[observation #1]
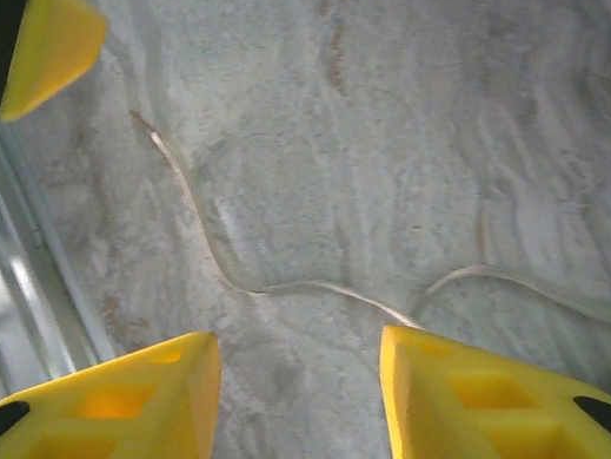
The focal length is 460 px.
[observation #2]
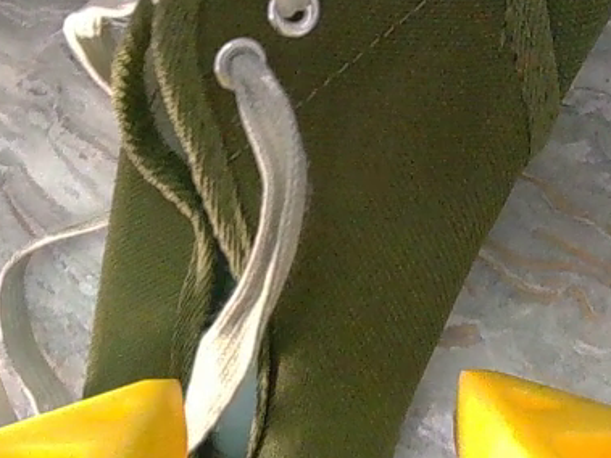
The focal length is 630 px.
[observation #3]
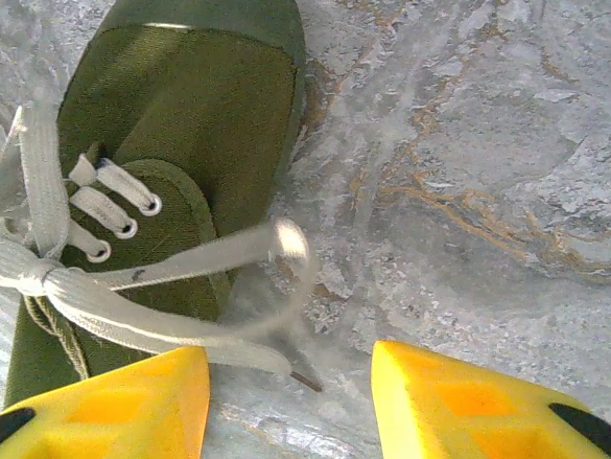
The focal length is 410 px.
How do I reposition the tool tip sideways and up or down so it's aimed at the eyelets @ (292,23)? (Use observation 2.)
left: 0.4 cm and up: 5.0 cm

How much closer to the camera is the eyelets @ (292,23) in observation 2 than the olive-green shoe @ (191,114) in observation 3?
5.3 cm

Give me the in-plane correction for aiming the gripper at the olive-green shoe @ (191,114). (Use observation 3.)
left: 3.5 cm and up: 3.9 cm

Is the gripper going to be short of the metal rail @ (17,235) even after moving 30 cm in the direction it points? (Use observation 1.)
no

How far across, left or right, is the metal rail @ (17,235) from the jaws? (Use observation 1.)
left: 15.5 cm

